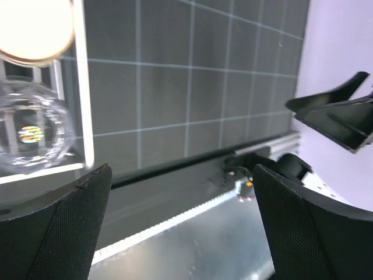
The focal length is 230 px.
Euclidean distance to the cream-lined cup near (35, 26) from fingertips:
147 millimeters.
